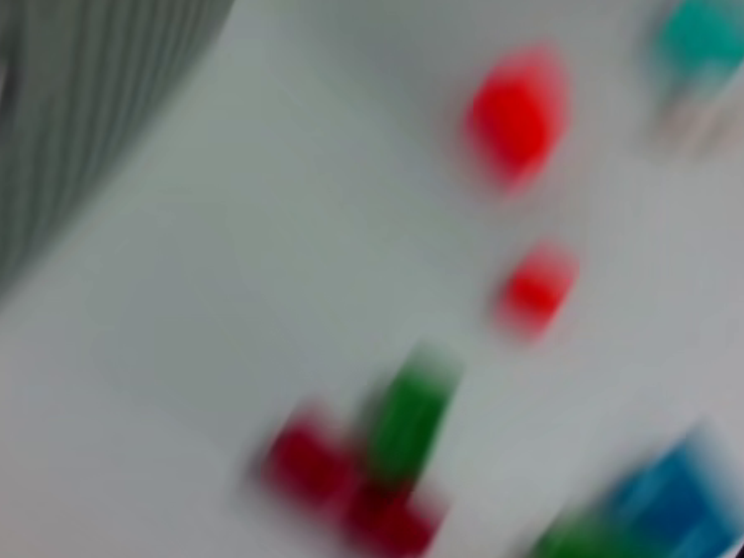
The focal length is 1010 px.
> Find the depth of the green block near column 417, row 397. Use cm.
28.4 cm.
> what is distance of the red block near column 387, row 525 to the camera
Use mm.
267 mm.
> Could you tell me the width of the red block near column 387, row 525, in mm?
23 mm.
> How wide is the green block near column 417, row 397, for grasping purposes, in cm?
1.6 cm.
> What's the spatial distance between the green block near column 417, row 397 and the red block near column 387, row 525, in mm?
37 mm.
